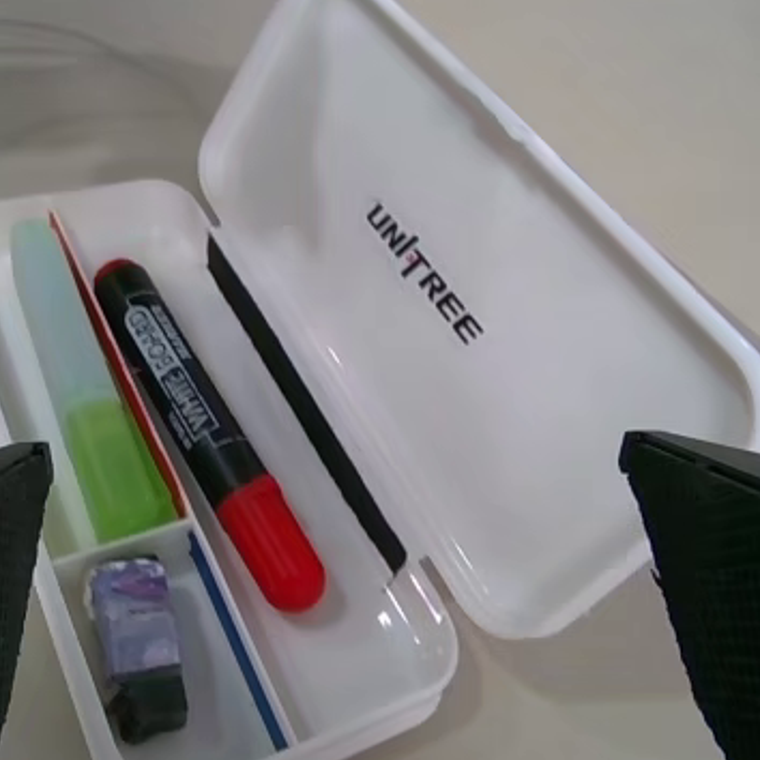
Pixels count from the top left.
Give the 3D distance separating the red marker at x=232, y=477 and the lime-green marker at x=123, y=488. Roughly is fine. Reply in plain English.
The Euclidean distance from the red marker at x=232, y=477 to the lime-green marker at x=123, y=488 measures 3 cm.
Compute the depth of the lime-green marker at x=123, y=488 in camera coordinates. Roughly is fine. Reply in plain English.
The distance from the camera to the lime-green marker at x=123, y=488 comes out to 20 cm.
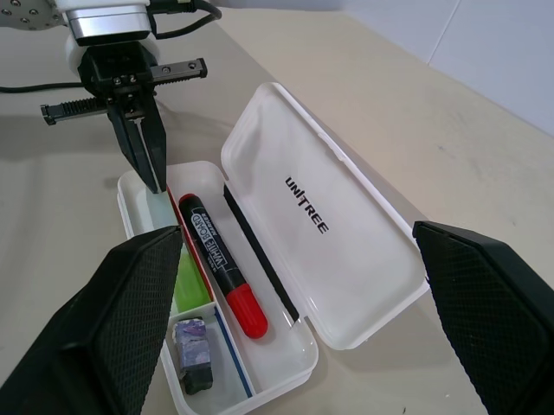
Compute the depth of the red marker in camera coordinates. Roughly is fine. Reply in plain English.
The distance from the camera to the red marker comes out to 22 cm.
